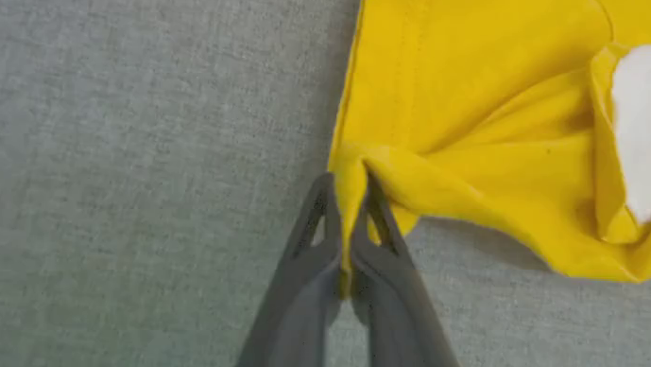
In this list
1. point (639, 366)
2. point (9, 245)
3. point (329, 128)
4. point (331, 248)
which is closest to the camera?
point (331, 248)

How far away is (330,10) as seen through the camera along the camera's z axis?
137 mm

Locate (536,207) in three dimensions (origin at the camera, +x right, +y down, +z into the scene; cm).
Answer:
(6.5, 0.7, 14.1)

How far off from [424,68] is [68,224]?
10.4 centimetres

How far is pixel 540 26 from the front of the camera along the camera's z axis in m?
0.146

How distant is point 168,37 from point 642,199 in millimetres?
155

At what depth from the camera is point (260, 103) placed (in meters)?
0.126

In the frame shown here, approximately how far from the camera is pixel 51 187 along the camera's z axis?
0.108 meters

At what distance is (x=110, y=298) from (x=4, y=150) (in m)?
0.042

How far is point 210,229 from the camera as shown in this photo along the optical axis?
0.385ft

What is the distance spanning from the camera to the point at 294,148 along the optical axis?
0.127 meters

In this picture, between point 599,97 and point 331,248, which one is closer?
point 331,248

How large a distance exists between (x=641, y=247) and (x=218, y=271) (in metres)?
0.137

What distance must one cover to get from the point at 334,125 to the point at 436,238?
4.5cm

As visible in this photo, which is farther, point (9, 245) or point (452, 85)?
point (452, 85)

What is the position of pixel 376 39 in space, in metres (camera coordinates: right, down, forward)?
(0.015, -0.043, 0.135)

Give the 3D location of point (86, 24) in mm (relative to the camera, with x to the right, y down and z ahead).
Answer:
(-61, -41, 115)

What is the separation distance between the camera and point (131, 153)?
11.4 cm

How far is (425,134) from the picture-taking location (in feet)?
0.438

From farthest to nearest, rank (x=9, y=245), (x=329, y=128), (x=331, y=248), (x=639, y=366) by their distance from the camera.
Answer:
(x=639, y=366) → (x=329, y=128) → (x=9, y=245) → (x=331, y=248)

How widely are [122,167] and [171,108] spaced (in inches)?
0.76

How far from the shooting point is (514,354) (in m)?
0.141

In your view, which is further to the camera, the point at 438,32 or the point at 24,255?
the point at 438,32
